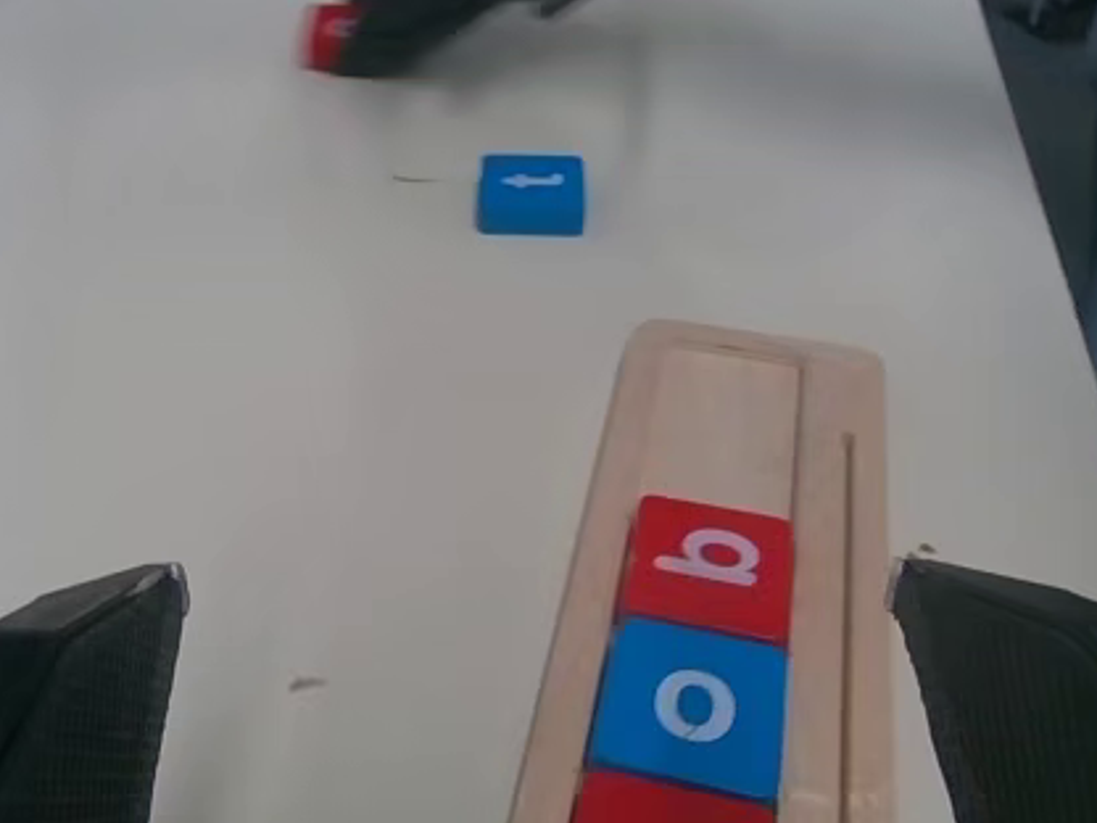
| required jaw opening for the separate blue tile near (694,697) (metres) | 0.031 |
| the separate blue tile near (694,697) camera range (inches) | 7.2 |
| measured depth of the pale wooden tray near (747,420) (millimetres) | 240 |
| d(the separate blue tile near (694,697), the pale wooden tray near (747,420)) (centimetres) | 8.2 |
